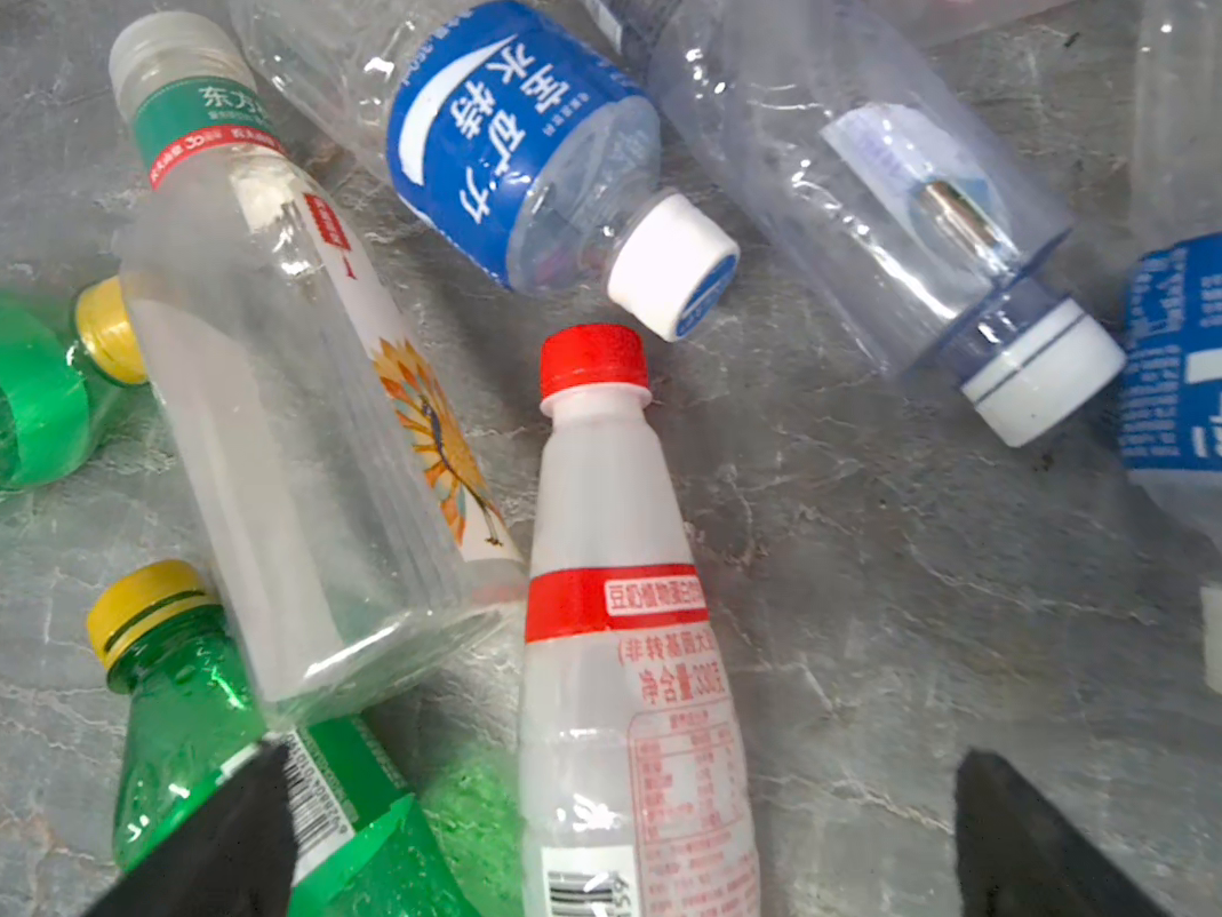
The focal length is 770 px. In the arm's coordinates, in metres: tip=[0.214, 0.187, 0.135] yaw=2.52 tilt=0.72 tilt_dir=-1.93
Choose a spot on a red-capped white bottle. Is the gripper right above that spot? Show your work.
Red-capped white bottle: at (644, 867)
Spot straight below the gripper: (698, 681)
Offset right in the image ≈ -0.010 m
Offset up in the image ≈ -0.032 m
Image right, in the arm's axes = (cos(yaw), sin(yaw)) = (cos(2.52), sin(2.52)) = (-0.813, 0.582)
Image up, in the arm's axes = (-sin(yaw), cos(yaw)) = (-0.582, -0.813)
Move = offset right × image right + offset up × image up = -0.010 × (-0.813, 0.582) + (-0.032) × (-0.582, -0.813) = (0.027, 0.020) m
Goal = tip + move = (0.214, 0.187) + (0.027, 0.020) = (0.241, 0.207) m
Distance to move = √(0.027² + 0.020²) = 0.034 m
Lined up (within 0.02 m)? 0.034 ≥ 0.02, so no
